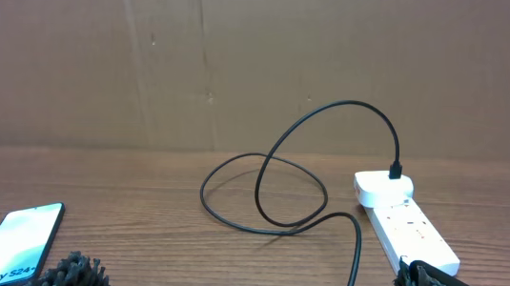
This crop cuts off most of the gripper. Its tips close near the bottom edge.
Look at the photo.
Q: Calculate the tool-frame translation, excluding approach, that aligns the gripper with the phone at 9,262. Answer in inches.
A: The gripper should go 11.3in to the left and 7.2in down.
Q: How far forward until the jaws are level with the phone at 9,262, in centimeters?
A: 20.1cm from the fingertips.
